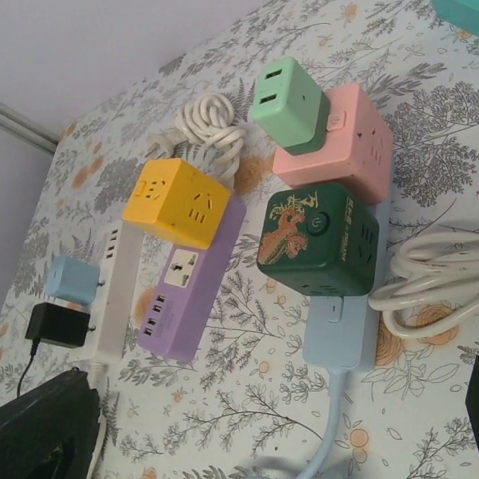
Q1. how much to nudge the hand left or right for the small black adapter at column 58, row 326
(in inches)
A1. Roughly 9.1 inches to the left for the small black adapter at column 58, row 326.

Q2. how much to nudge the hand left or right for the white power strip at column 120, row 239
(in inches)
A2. Roughly 7.6 inches to the left for the white power strip at column 120, row 239.

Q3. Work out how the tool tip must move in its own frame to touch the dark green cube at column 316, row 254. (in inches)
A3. In the gripper's own frame, the offset from the fingertips to the dark green cube at column 316, row 254 is 0.5 inches to the right, 1.5 inches down and 5.7 inches forward.

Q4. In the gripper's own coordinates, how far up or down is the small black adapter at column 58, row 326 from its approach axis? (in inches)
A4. In the gripper's frame, the vertical correction needed to align with the small black adapter at column 58, row 326 is 7.2 inches down.

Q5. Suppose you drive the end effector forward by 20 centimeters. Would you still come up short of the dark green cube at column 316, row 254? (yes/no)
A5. No

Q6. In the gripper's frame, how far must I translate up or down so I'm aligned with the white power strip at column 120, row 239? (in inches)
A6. The up/down move of the end effector in its own frame that lines it up with the white power strip at column 120, row 239 is 5.1 inches down.

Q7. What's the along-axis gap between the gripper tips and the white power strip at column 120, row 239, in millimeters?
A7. 356 millimeters more.

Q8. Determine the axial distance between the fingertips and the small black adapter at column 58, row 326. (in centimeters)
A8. About 26.7 centimeters along the axis.

